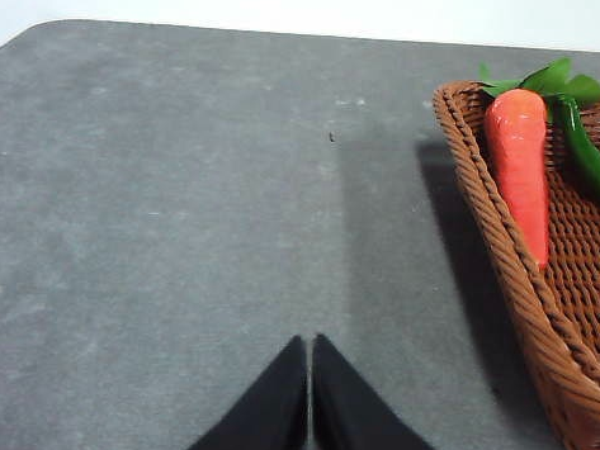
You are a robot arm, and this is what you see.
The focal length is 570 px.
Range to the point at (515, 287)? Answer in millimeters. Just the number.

234

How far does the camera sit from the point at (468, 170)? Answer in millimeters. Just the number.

313

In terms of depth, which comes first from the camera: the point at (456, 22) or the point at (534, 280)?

point at (534, 280)

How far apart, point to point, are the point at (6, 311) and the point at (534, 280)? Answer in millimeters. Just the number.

252

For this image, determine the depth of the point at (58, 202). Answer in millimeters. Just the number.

379

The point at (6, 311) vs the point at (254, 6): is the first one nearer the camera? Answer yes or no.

yes

